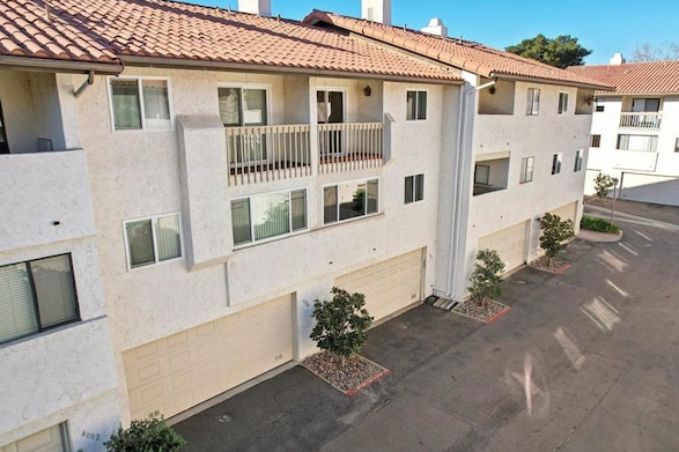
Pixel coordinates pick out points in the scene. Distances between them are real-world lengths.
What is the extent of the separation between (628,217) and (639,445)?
27.1 meters

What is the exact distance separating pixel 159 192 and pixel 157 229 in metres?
0.82

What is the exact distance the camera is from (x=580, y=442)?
10.6m

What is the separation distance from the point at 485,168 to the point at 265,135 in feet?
40.6

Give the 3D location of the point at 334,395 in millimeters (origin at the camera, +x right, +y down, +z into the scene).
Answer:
(-123, 4637, 12390)

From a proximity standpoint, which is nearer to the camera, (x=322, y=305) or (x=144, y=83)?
(x=144, y=83)

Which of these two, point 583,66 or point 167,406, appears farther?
point 583,66

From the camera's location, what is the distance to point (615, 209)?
115ft

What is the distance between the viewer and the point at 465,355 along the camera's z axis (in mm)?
14508

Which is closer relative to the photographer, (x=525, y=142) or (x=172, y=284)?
(x=172, y=284)

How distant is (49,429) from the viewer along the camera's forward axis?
8275 millimetres

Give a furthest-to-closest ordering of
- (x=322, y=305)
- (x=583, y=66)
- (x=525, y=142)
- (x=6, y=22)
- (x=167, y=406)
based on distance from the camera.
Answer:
(x=583, y=66)
(x=525, y=142)
(x=322, y=305)
(x=167, y=406)
(x=6, y=22)

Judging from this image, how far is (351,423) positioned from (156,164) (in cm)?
764

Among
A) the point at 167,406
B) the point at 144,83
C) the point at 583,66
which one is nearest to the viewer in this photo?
the point at 144,83

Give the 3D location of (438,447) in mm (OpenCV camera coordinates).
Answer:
(2302, 5134, 10448)

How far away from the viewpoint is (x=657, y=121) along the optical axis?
35.9 meters

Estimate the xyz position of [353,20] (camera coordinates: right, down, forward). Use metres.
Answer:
(0.58, -8.57, 18.98)

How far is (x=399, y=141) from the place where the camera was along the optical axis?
1543 centimetres

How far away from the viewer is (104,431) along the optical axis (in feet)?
29.0

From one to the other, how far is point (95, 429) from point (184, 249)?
154 inches

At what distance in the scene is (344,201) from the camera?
1424 cm

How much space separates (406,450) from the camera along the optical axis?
34.0 feet

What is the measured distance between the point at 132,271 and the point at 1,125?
11.6 ft
